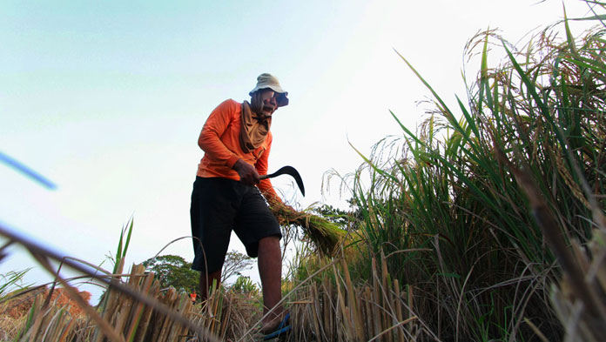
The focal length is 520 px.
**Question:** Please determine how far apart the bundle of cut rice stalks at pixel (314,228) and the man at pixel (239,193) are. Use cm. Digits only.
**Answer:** 91

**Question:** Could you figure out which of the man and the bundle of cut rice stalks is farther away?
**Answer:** bundle of cut rice stalks

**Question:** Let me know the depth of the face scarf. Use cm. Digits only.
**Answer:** 338

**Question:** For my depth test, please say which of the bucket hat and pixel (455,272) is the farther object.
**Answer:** bucket hat

